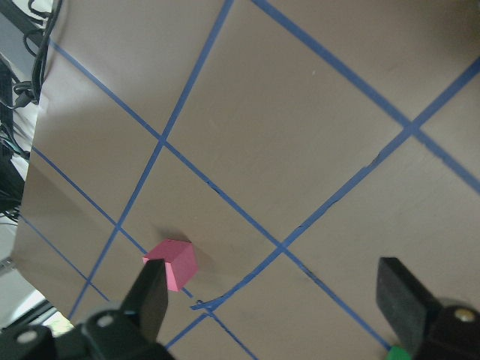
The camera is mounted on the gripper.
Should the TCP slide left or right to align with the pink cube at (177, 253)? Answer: left
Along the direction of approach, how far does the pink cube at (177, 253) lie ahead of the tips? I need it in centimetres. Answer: 36.7 cm
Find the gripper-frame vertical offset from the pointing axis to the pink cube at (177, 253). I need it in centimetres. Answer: down by 15.8 cm
